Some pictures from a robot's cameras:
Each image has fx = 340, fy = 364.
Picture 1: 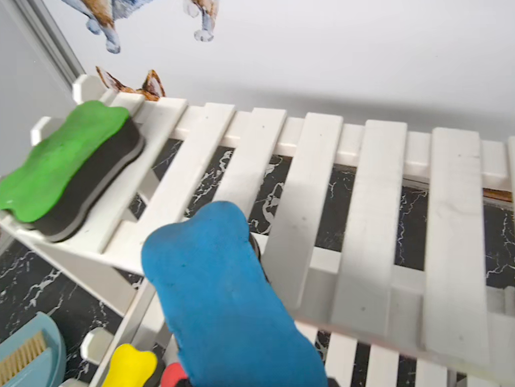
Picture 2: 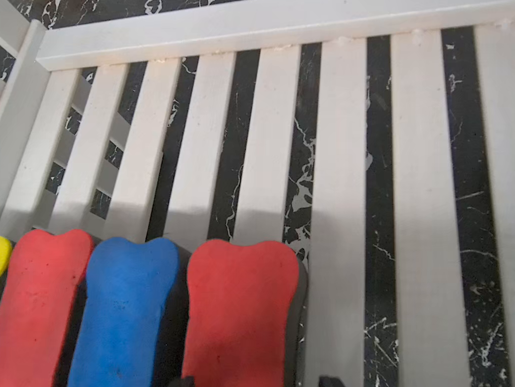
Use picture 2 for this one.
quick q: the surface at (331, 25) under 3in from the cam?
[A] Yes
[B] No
B

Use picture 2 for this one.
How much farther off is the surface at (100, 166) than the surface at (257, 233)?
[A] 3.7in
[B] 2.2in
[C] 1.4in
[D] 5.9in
C

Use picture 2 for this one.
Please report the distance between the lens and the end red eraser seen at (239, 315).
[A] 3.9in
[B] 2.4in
A

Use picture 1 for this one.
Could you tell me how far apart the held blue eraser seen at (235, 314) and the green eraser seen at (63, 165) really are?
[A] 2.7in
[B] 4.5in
B

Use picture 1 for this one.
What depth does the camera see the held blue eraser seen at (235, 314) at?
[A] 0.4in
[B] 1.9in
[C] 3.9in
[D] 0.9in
C

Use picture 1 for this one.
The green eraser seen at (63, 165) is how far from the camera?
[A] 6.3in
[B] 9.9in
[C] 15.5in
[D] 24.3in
A

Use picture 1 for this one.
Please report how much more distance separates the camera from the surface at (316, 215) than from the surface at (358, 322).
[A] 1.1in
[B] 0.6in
A

